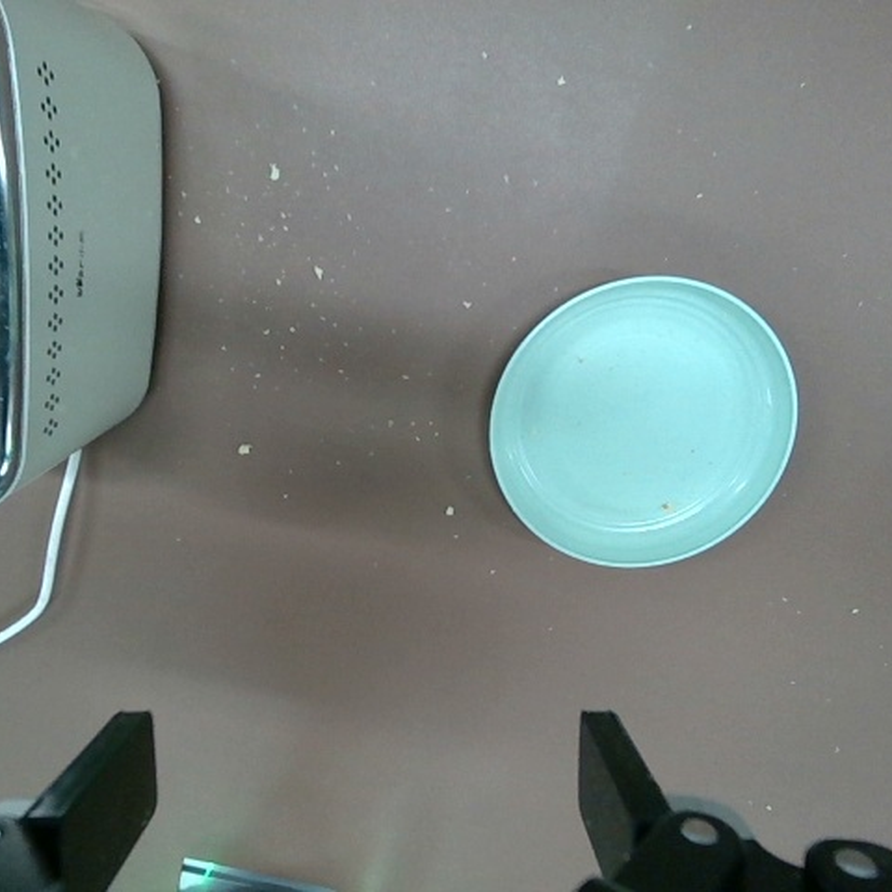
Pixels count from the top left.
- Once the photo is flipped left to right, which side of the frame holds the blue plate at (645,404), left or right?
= left
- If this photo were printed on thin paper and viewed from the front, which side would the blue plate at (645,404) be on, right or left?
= right
